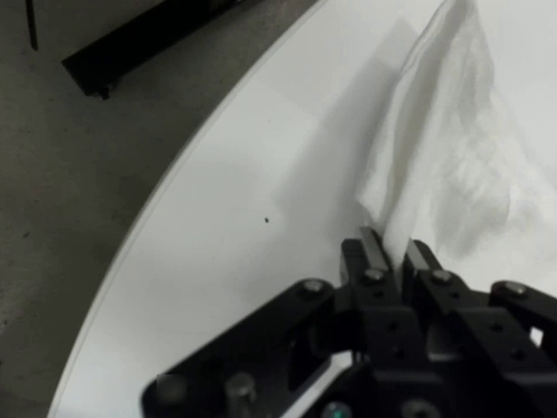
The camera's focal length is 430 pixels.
**Question:** Is point column 458, row 46 farther from the camera than point column 543, row 98?
**Answer:** no

**Question:** Compare the depth of point column 456, row 359 and point column 284, row 51. Which is farther?
**Answer:** point column 284, row 51

**Question:** What distance separates the towel @ column 471, row 191 from the camera?
**Answer:** 19.3 centimetres

**Question:** What's the distance to point column 360, row 143 from the camera position?
**Answer:** 20.0 centimetres

**Question:** Point column 345, row 170 — depth?
**Answer:** 20.0 centimetres

**Question:** Tell me how far into the scene point column 345, row 18 sits, measured from the camera.
**Answer:** 19.0 centimetres

